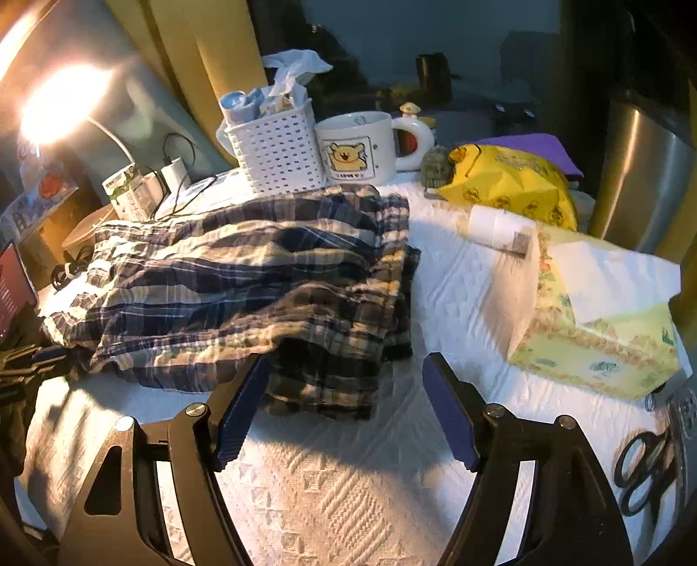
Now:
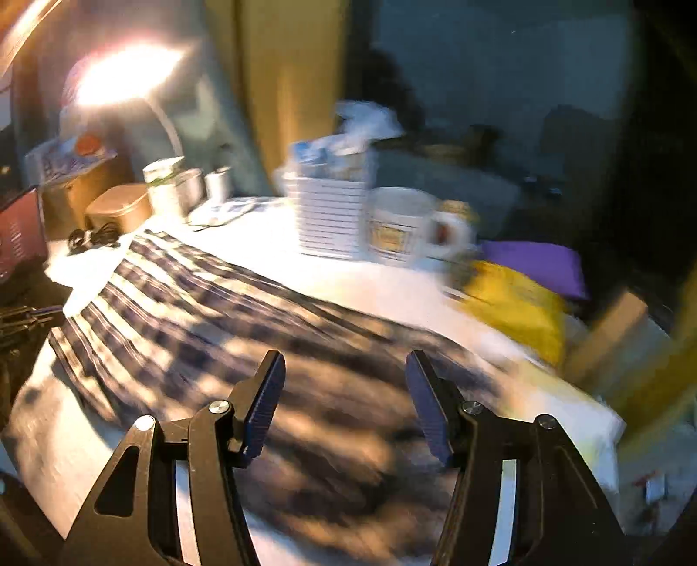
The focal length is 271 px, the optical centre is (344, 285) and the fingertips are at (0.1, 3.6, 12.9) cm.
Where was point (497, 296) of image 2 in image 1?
[484, 171]
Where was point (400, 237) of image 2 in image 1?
[358, 152]
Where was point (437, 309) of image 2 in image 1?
[419, 213]
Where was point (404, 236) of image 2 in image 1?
[362, 150]
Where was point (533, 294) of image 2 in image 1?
[527, 161]
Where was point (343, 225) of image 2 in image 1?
[294, 159]
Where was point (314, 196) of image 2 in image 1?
[255, 139]
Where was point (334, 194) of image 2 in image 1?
[275, 129]
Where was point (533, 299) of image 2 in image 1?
[529, 165]
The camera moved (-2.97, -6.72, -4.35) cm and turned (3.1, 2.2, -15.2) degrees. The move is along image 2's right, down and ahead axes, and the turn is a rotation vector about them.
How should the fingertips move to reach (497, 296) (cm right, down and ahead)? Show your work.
In image 1: (484, 171)
Lens distortion: too large to triangulate
Depth ≈ 24.8 cm
Right of the camera ≈ 15.9 cm
Down from the camera ≈ 1.1 cm
Offset = (right, down, depth) - fingertips = (15.9, 1.1, 24.8) - (0.1, 3.6, 12.9) = (15.8, -2.5, 11.9) cm
Between the fingers? no
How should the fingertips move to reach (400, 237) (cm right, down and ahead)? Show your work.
In image 1: (358, 152)
Lens distortion: too large to triangulate
Depth ≈ 33.5 cm
Right of the camera ≈ 7.1 cm
Down from the camera ≈ -6.2 cm
Offset = (right, down, depth) - fingertips = (7.1, -6.2, 33.5) - (0.1, 3.6, 12.9) = (7.0, -9.8, 20.6) cm
Between the fingers? no
